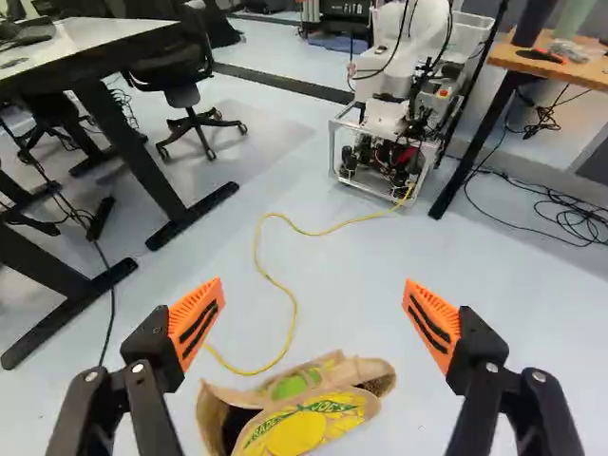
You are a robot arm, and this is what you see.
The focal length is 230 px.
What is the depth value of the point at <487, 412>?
Roughly 8.7 centimeters from the viewpoint.
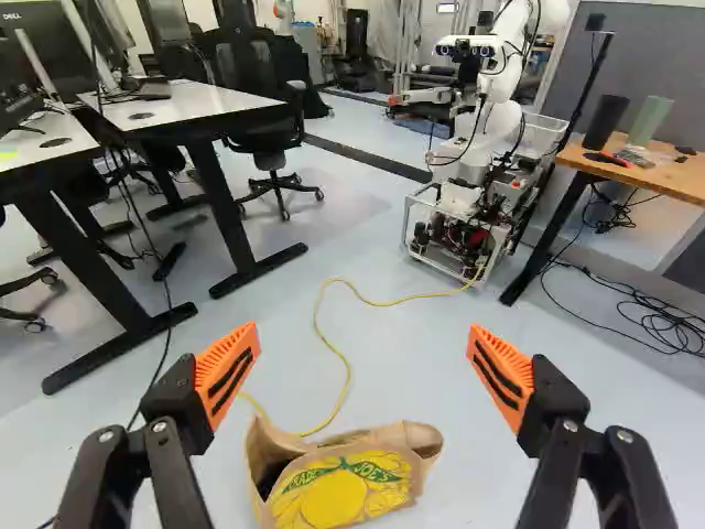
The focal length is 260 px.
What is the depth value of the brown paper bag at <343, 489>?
Roughly 66.5 centimeters from the viewpoint.
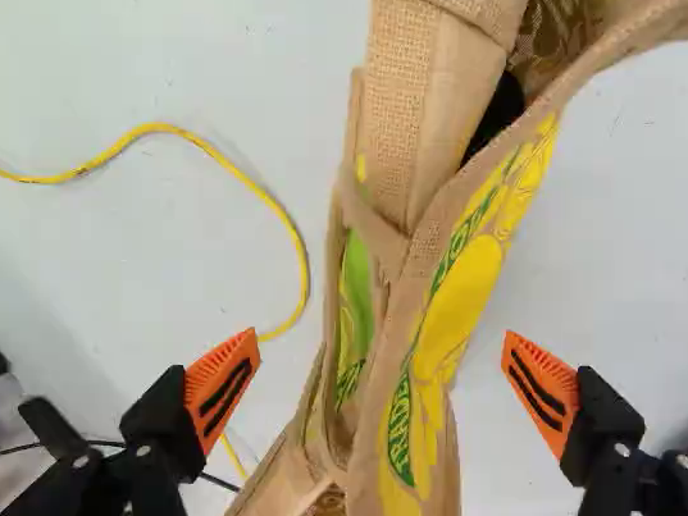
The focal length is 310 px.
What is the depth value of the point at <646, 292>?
Roughly 35.2 centimeters from the viewpoint.
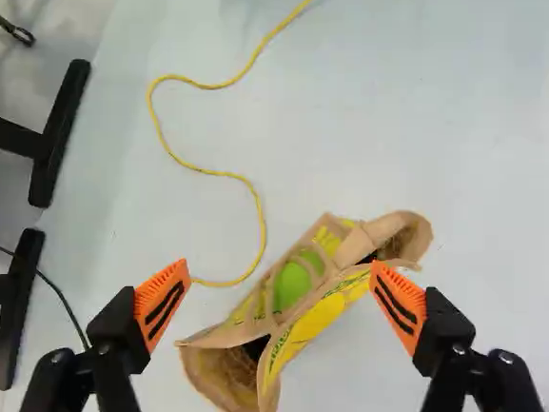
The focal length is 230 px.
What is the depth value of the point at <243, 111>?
Roughly 77.0 centimeters from the viewpoint.
